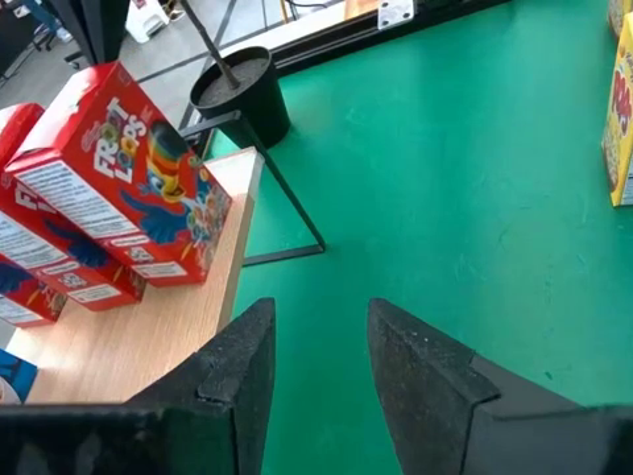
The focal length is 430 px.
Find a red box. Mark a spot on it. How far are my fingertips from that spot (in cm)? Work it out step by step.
Where the fingertips would meet: pixel (322, 316), depth: about 11.0 cm
Red box: pixel (104, 160), depth: about 21.3 cm
Forward = object depth - fingertip depth = 21.3 - 11.0 = 10.3 cm
Right of the fingertips: about -9.9 cm
Down from the fingertips: about -6.0 cm
Total distance = sqrt(forward^2 + right^2 + down^2) = sqrt(10.3^2 + (-9.9)^2 + (-6.0)^2) = 15.5 cm
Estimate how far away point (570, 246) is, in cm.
33.2
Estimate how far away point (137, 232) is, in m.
0.229
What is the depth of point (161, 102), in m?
2.901
